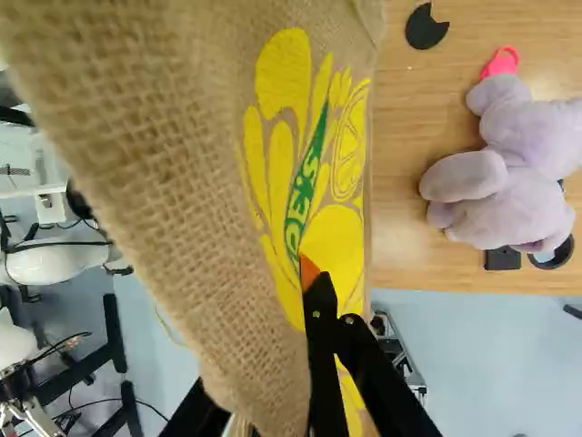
I need the actual distance from pixel <484, 77> to pixel <443, 315>, not the on-screen one. Give it in inches.
44.3 inches

From this vantage point, how far off is pixel <447, 92>? Give it in inches.
16.0 inches

please estimate depth for pixel <442, 323>
Give it in inches.
44.7 inches

From where this photo was taken, how far away is pixel <443, 315>? Give it in inches.
44.4 inches

